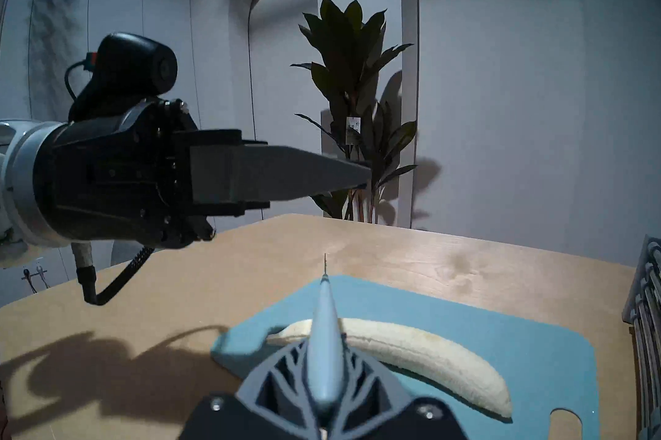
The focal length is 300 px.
Which one is closer to the lens, the peeled pale banana near x=424, y=354 or the blue-grey cutting board near x=488, y=320, in this image? Use a full sentence. Depth-wise, of the peeled pale banana near x=424, y=354 and the blue-grey cutting board near x=488, y=320, the nearer is the peeled pale banana.
Would a 2 inches slot accommodate the peeled pale banana near x=424, y=354 widthwise? Answer yes or no. Yes
How much does the peeled pale banana near x=424, y=354 measure along its longest side? Use a full sentence. Measured along its longest side, the peeled pale banana near x=424, y=354 is about 4.7 inches.
